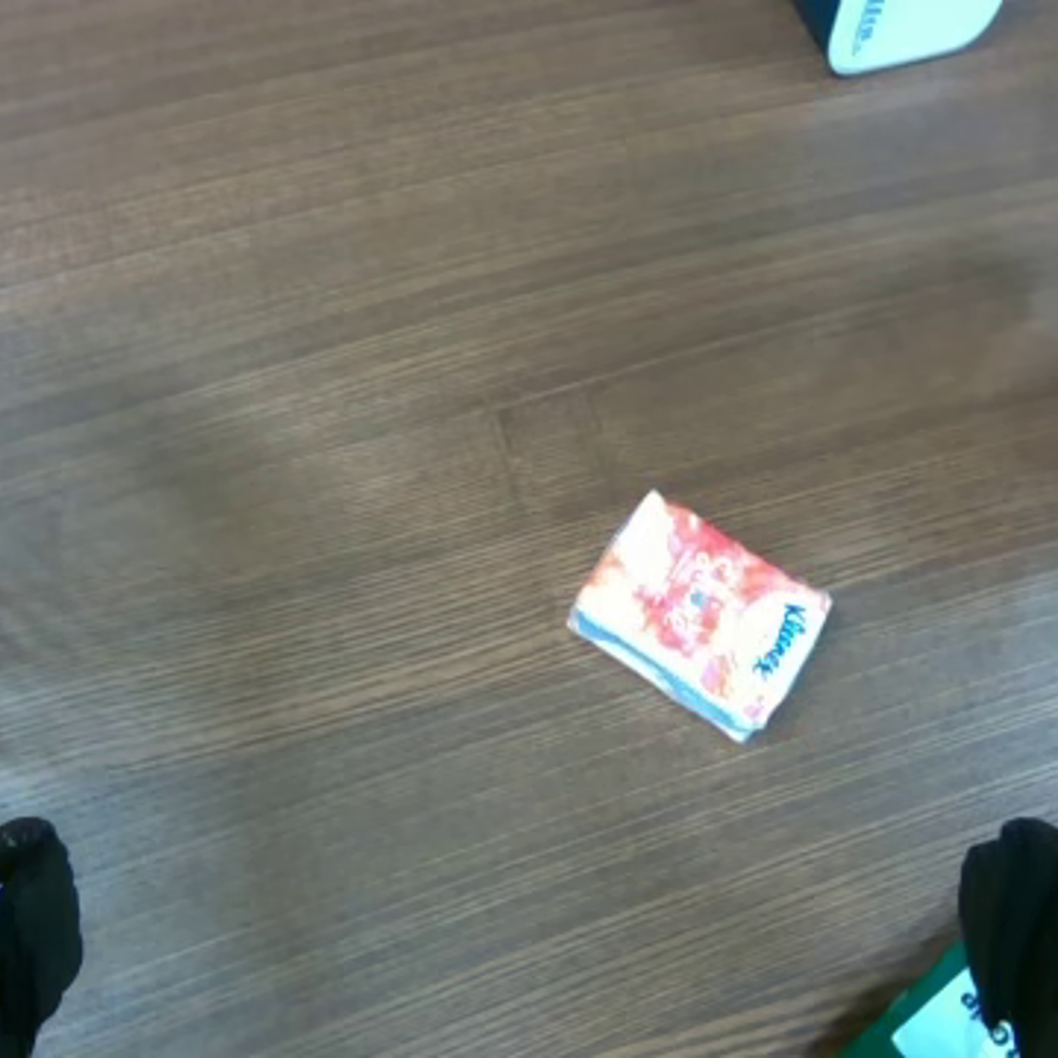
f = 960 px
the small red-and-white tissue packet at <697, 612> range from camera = 31.6cm
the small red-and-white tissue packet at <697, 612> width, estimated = 7.6cm
